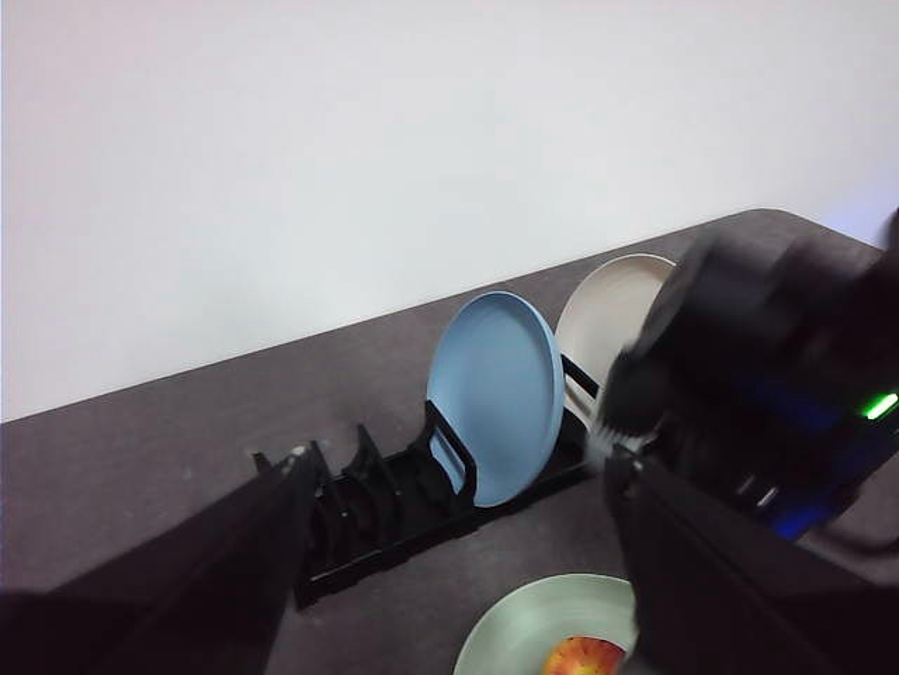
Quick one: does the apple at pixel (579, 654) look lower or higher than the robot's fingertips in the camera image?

lower

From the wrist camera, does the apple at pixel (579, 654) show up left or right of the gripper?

right

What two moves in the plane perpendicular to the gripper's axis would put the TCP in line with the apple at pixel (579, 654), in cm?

7.7 cm right; 26.3 cm down

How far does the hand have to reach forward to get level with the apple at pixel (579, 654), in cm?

20.0 cm

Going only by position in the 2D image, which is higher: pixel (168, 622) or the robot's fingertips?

the robot's fingertips

